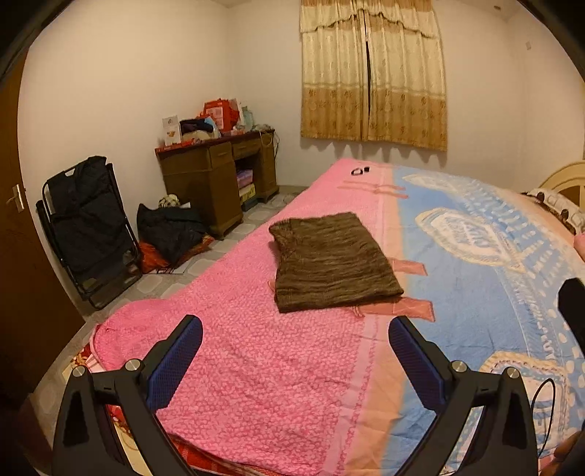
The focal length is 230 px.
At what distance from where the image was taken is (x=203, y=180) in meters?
1.486

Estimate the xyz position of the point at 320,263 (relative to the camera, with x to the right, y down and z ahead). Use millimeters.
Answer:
(42, 21, 370)

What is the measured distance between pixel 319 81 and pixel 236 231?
167.1 centimetres

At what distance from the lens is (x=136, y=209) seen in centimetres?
139.4

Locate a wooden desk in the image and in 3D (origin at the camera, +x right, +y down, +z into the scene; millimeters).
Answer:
(216,183), at (-575, -497, 1528)

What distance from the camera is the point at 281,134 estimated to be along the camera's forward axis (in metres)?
2.210

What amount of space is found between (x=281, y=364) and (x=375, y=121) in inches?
86.69

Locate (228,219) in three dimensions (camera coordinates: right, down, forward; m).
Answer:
(-0.533, -0.258, 1.755)

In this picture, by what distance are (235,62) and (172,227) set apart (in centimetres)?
207.2

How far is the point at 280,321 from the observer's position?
0.296 m

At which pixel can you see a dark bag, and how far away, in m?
(170, 231), 1.408 m

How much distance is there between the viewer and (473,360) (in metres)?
0.208

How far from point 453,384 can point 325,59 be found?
2.466 meters

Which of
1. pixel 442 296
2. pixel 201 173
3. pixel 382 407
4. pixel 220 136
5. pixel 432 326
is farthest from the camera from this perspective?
pixel 220 136

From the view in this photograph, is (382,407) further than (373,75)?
No

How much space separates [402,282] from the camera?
1.173 feet

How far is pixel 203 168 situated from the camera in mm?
1434

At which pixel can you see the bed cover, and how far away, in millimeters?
(256, 359), 243 millimeters

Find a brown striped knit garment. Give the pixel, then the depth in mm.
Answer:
(331, 262), 376 mm

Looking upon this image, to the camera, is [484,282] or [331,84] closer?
[484,282]

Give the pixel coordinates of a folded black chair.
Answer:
(86, 227)

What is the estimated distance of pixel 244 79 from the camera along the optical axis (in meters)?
1.943
